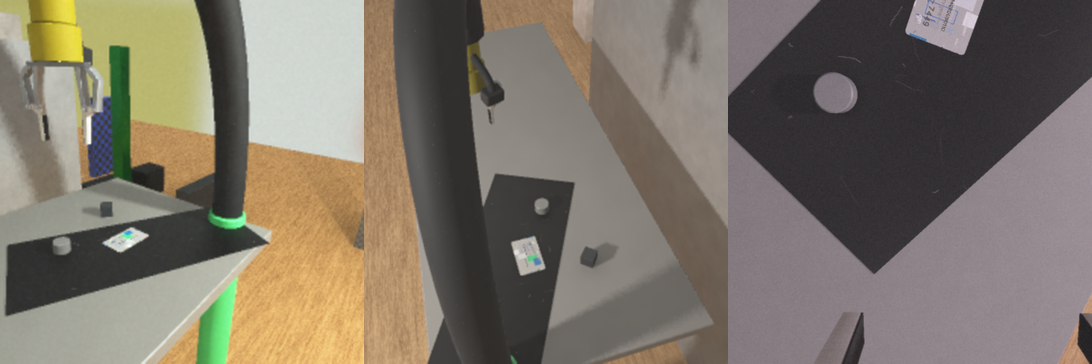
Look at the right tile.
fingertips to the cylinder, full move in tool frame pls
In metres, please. From the current fingertip position, the cylinder is reached by moving 0.092 meters left, 0.079 meters up and 0.218 meters forward.
